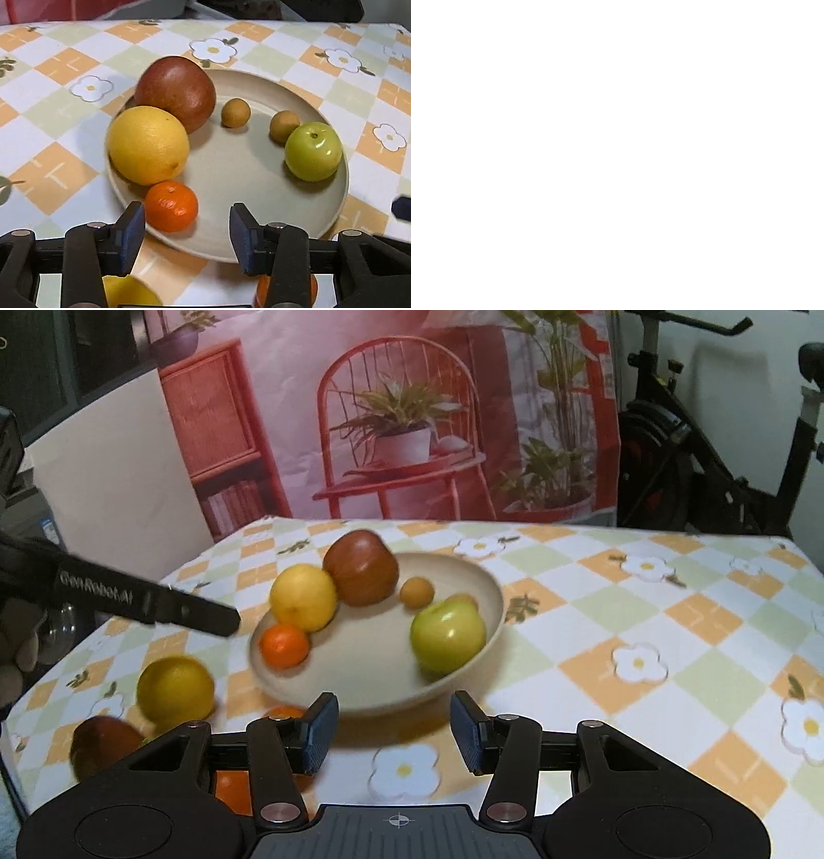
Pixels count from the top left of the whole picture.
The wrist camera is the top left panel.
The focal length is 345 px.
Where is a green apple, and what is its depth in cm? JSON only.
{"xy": [313, 152], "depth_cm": 25.2}
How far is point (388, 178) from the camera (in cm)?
28.5
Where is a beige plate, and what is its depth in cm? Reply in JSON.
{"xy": [238, 177], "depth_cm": 27.2}
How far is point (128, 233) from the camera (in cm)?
11.6
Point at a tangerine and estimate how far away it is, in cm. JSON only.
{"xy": [170, 206], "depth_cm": 21.8}
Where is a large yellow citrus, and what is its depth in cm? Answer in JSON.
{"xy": [149, 145], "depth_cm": 22.7}
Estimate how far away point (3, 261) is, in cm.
8.4
